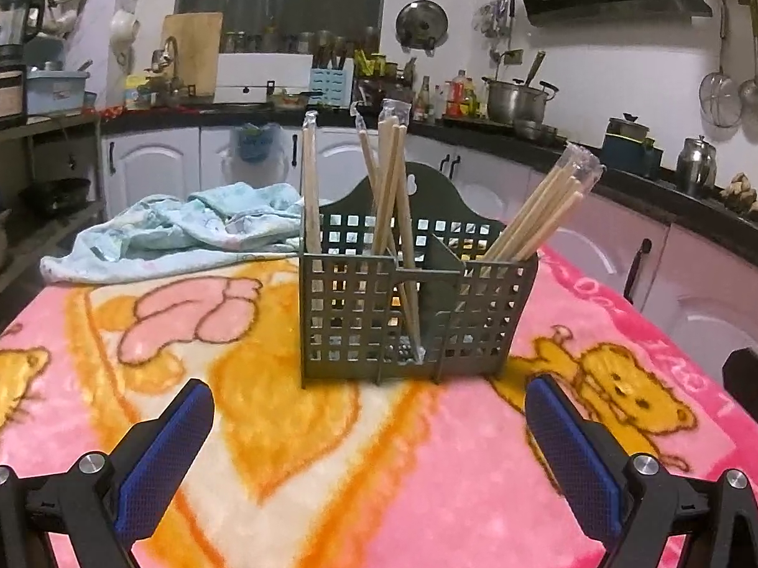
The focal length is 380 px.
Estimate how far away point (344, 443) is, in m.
0.237
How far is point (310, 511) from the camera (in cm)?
18.6
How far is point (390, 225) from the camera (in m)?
0.277
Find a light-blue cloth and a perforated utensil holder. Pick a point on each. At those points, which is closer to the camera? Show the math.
Light-blue cloth: pixel (162, 237), depth ≈ 45.9 cm
Perforated utensil holder: pixel (352, 320), depth ≈ 27.1 cm
Compare the depths: 27.1 < 45.9
Closer: perforated utensil holder
